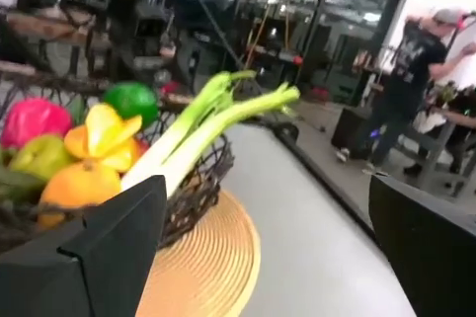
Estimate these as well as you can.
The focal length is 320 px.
Input: Does the yellow-green fruit near (42,157) appear on the left or right relative to the tool tip?
Output: left
Input: Say the depth of the yellow-green fruit near (42,157).
Output: 28.6 centimeters
Input: How far do the fingertips need to slide left or right to match up with the red pepper near (39,118)?
Output: left 23.6 centimeters
Input: Tool tip moves 10 centimeters along its heading. Still short of the red pepper near (39,118) afterwards?
Output: yes
